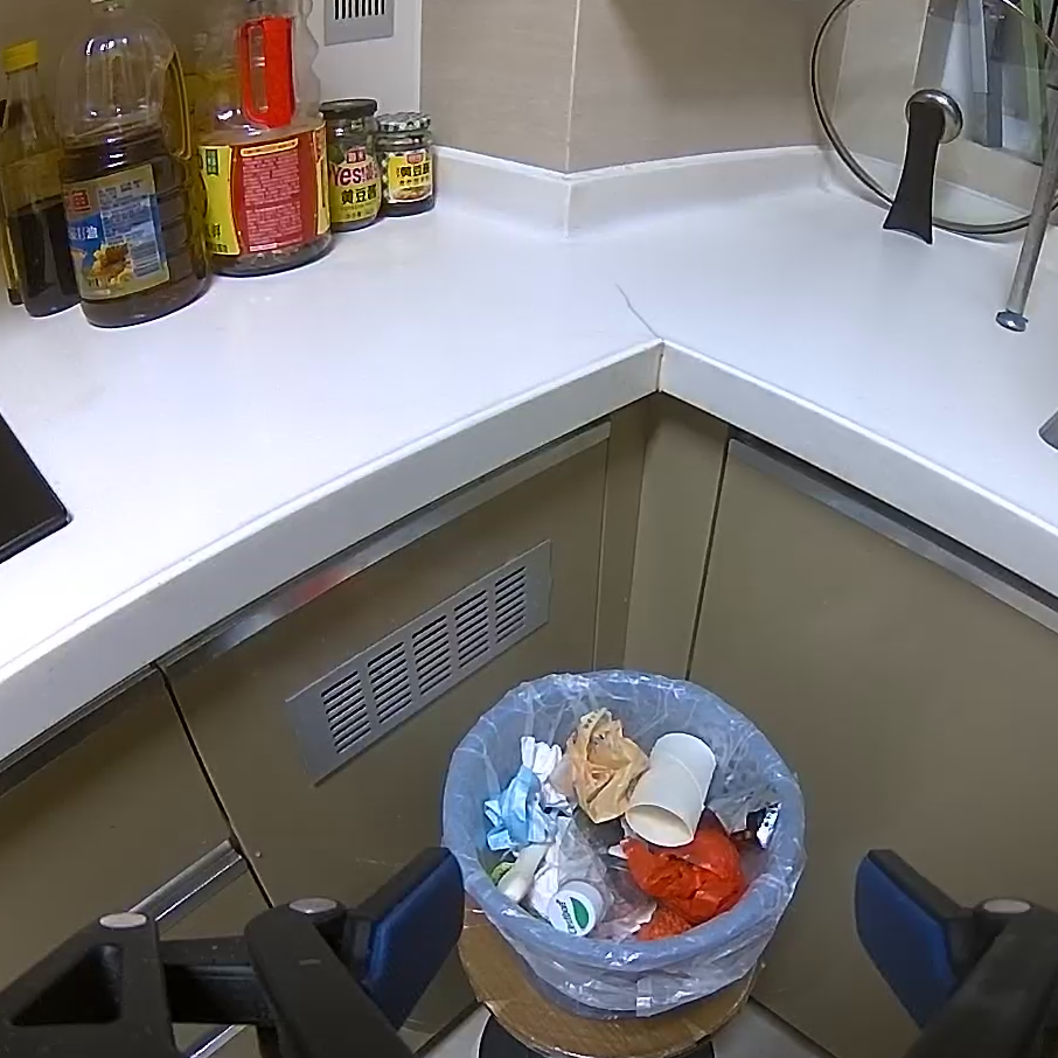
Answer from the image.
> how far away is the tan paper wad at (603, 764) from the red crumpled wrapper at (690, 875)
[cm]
10.2
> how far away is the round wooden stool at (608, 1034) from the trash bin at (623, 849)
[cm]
17.1
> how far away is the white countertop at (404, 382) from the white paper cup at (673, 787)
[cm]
32.3
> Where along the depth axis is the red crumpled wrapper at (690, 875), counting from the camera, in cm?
56.0
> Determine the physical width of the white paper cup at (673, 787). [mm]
50
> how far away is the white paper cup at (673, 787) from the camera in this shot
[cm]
59.9
